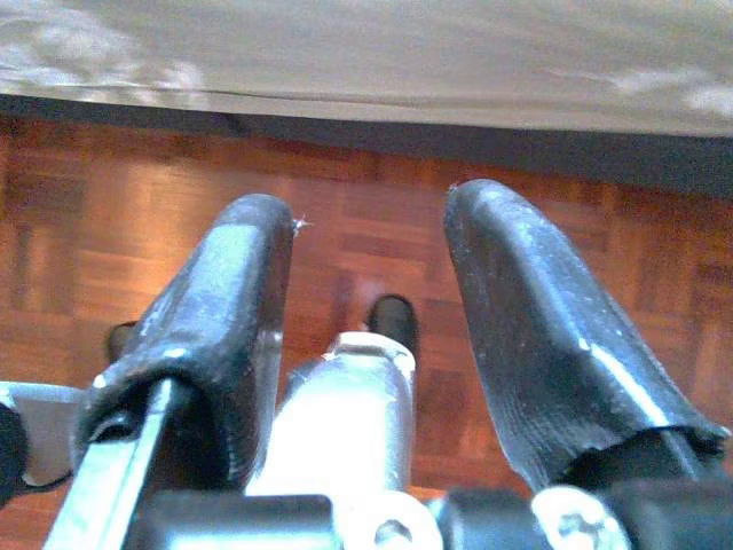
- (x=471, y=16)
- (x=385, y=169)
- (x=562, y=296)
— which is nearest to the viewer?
(x=562, y=296)

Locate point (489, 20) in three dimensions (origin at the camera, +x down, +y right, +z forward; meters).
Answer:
(-0.137, 0.068, 0.253)

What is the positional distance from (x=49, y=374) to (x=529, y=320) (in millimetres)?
851

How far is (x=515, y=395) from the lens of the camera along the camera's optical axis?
6.8 centimetres

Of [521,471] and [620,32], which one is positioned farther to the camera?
[620,32]

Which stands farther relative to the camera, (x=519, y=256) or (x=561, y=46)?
(x=561, y=46)

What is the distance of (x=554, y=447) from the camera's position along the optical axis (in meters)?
0.063

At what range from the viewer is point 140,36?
12.20 inches

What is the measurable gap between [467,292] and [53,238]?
0.779m

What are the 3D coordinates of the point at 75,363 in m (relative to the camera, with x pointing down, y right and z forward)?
(0.147, -0.454, 0.713)

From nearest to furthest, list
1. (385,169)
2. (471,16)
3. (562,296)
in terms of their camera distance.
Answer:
(562,296)
(471,16)
(385,169)

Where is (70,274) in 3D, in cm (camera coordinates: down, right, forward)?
(0.8, -44.9, 69.4)

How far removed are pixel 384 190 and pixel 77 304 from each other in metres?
0.497

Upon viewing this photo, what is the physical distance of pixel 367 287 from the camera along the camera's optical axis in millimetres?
673

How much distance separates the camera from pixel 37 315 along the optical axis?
2.322ft

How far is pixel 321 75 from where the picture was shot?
1.057ft

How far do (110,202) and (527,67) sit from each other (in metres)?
0.615

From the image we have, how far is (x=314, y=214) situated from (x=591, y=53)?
1.476 feet

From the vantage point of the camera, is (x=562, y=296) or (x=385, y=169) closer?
(x=562, y=296)

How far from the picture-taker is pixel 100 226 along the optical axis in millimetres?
681

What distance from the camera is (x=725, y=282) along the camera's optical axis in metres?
0.658

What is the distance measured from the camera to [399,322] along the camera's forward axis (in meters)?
0.641

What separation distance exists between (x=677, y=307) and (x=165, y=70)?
71.6 cm
